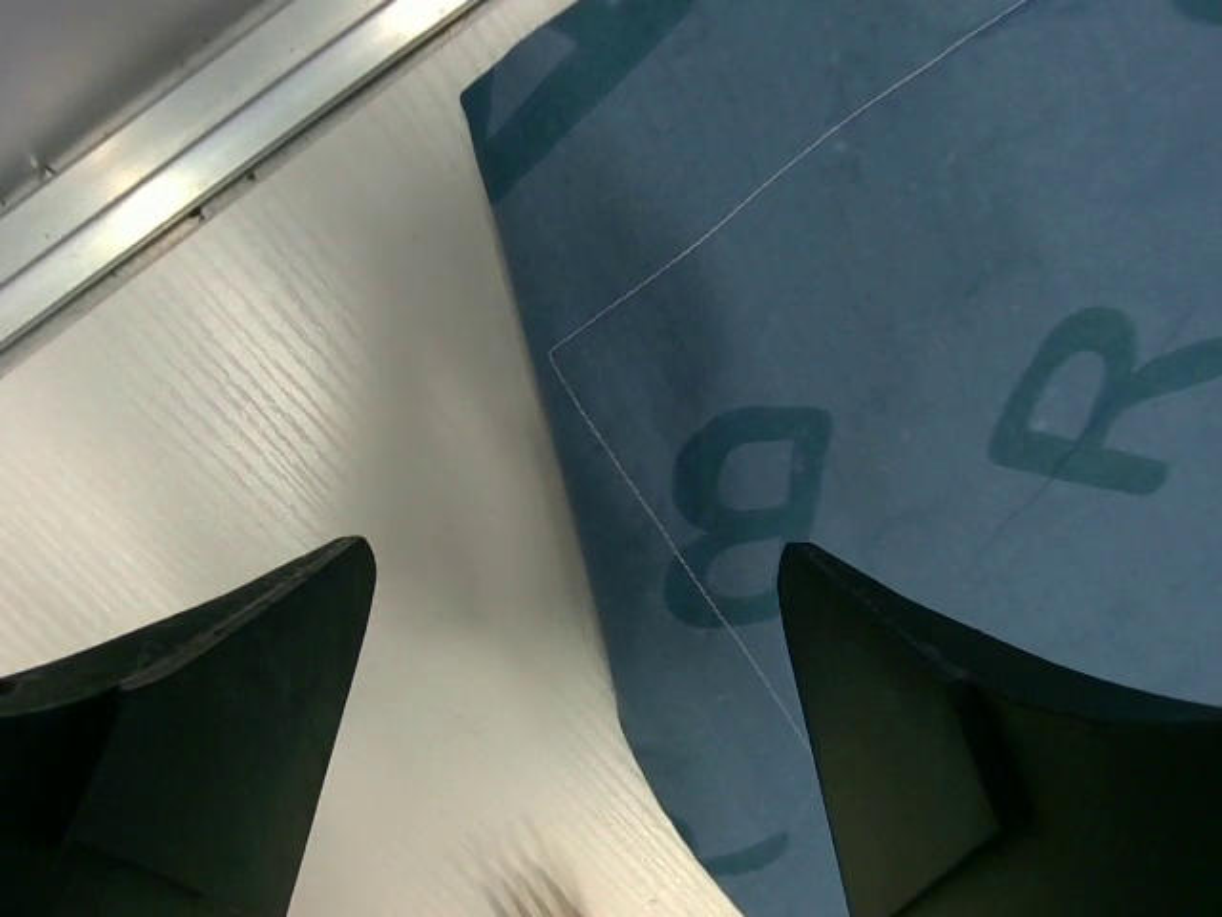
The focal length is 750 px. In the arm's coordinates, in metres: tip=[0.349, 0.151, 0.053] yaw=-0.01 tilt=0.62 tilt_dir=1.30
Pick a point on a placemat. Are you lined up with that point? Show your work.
Placemat: pixel (860, 344)
Where the gripper would land, going straight down: (557, 506)
Error right in the picture ~ 0.072 m
Error up in the picture ~ 0.038 m
Picture right, in the arm's axes = (cos(yaw), sin(yaw)) = (cos(-0.01), sin(-0.01)) = (1.000, -0.010)
Picture up, in the arm's axes = (-sin(yaw), cos(yaw)) = (0.010, 1.000)
Move = error right * picture right + error up * picture up = 0.072 * (1.000, -0.010) + 0.038 * (0.010, 1.000) = (0.072, 0.037) m
Target = tip + move = (0.349, 0.151) + (0.072, 0.037) = (0.421, 0.188) m
Distance to move = sqrt(0.072**2 + 0.037**2) = 0.081 m
Lined up (within 0.02 m)? 0.081 >= 0.02, so no
